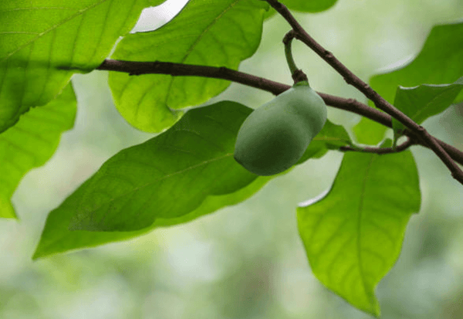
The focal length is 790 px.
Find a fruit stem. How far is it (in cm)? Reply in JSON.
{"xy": [290, 59], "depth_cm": 54.1}
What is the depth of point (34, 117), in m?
0.63
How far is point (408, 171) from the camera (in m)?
0.67
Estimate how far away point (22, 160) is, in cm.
63.4
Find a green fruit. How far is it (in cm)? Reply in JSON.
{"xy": [280, 130], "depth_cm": 48.3}
